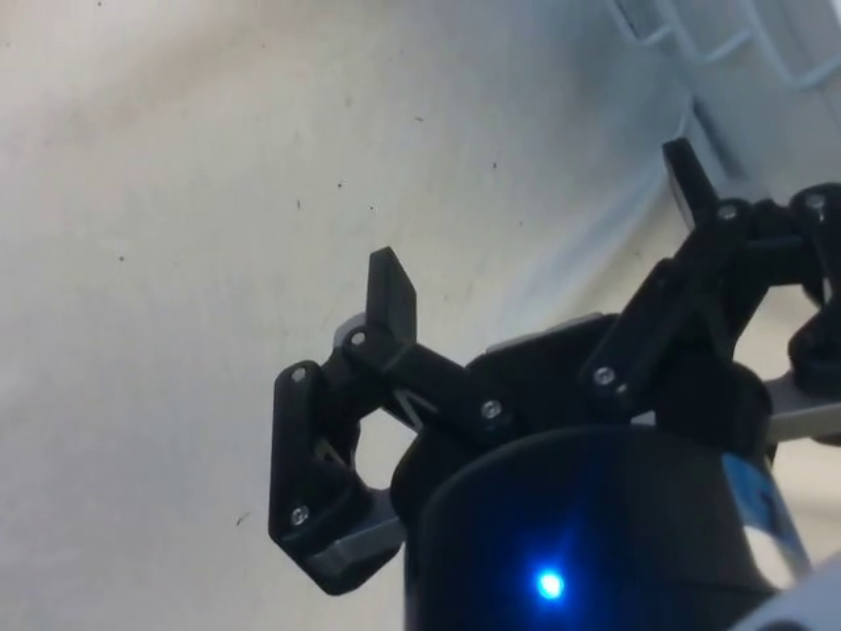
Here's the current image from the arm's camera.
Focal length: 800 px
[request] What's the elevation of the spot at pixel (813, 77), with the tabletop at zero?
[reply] It's 0.182 m up.
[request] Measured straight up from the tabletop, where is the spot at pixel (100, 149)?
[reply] Its height is 0.000 m.
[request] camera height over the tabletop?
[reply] The camera is at 0.497 m.
